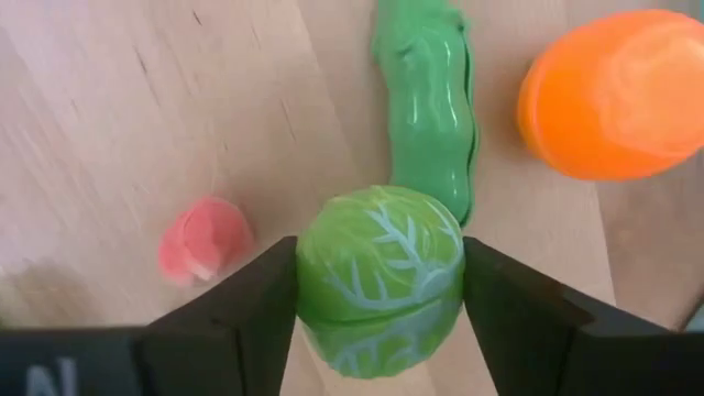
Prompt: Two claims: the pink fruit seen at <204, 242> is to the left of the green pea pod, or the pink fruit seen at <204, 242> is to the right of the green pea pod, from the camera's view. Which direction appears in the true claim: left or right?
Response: left

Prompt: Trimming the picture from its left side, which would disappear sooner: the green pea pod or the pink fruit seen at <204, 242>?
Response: the pink fruit

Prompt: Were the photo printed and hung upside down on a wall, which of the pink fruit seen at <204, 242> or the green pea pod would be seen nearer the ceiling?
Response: the pink fruit

